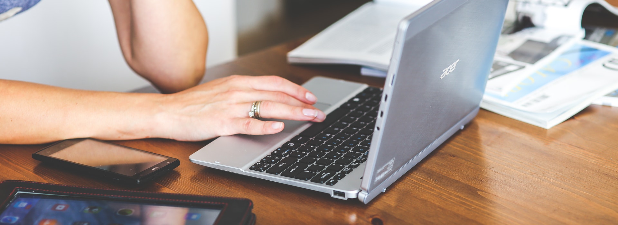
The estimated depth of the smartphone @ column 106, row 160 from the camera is 23.0 inches.
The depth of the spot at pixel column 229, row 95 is 26.3 inches.
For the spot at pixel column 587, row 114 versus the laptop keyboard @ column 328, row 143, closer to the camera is the laptop keyboard @ column 328, row 143.
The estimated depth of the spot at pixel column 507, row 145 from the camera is 24.6 inches.
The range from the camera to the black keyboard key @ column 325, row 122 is 25.7 inches.
